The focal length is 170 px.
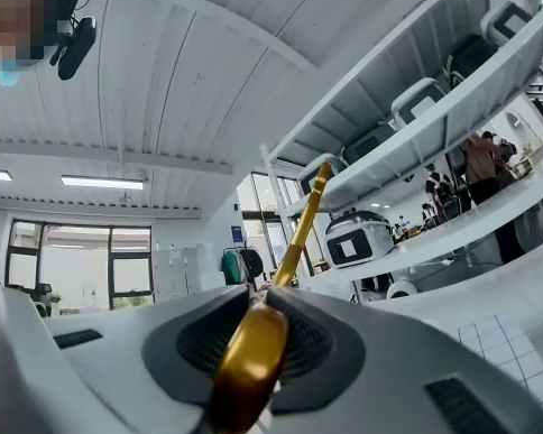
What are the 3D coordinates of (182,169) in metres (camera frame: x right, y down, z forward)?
(-1.197, -0.619, 2.035)

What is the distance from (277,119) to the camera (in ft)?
5.851

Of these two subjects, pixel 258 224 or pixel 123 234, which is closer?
pixel 123 234

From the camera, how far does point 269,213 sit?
4.984m

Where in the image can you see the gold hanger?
[250, 361]

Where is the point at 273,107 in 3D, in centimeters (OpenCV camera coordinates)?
(3.6, -127.5, 173.3)

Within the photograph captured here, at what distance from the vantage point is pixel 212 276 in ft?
10.265

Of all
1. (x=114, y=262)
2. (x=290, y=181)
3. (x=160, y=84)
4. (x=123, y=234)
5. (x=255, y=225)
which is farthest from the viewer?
(x=290, y=181)

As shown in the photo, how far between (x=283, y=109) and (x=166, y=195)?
2.560 meters

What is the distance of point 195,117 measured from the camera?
1.557 m

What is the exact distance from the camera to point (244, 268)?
140.28 inches

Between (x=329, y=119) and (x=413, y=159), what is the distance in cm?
54.4

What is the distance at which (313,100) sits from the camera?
4.997 ft

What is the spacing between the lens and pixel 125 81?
2.937 feet

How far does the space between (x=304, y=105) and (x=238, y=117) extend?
0.767 metres

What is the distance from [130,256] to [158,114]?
2.925 metres

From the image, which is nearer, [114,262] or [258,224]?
[114,262]

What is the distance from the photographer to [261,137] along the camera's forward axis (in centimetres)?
202.7
